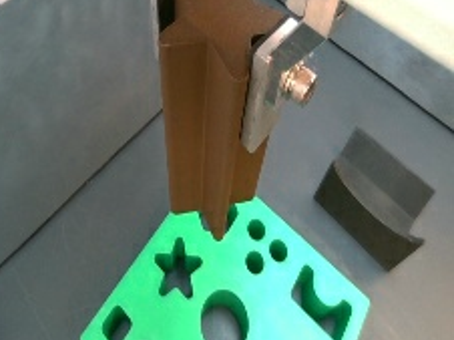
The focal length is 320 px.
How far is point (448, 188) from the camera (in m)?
0.47
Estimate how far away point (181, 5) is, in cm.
14.3
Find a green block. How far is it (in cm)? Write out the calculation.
Pixel: (149, 284)
Edges: (107, 300), (368, 300)
Size in the image = 368 − 107 = 261 px
Actual size ≈ 29.6 cm
Distance from the camera = focal length × actual size / size in the image = 320 × 29.6 / 261 = 36.3 cm
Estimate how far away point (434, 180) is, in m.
0.48
